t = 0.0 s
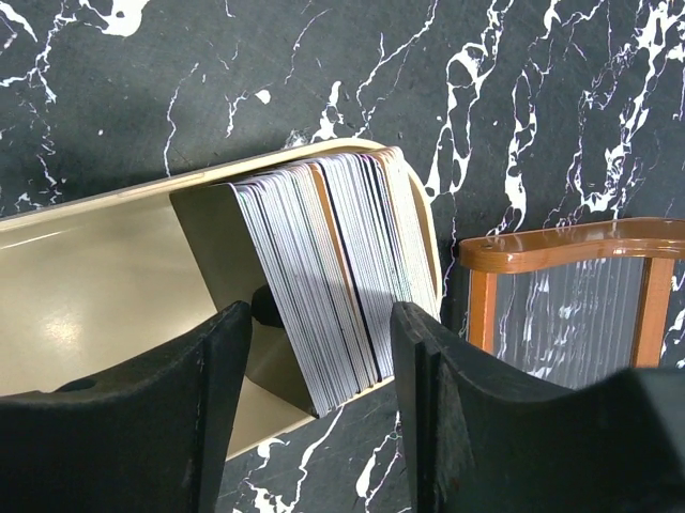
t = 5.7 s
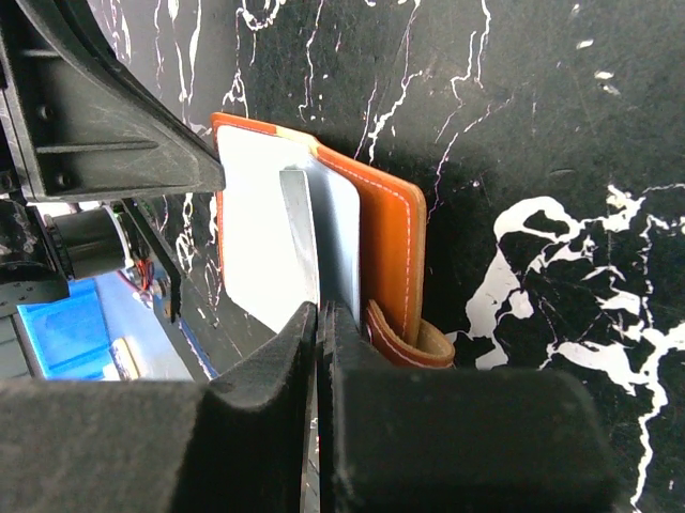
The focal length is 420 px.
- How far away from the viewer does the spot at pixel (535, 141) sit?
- The depth is 10.1 cm.
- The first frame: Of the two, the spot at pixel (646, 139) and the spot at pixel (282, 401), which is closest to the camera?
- The spot at pixel (282, 401) is closest.
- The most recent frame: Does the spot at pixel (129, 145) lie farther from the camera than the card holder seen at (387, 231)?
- Yep
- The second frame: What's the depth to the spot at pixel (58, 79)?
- It's about 17.7 cm away.
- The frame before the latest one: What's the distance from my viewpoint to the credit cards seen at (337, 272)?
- About 14.0 cm from the camera.
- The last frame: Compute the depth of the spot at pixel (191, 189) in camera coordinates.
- I'd estimate 20.5 cm.
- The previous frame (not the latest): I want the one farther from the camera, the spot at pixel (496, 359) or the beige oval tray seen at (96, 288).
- The beige oval tray seen at (96, 288) is deeper.
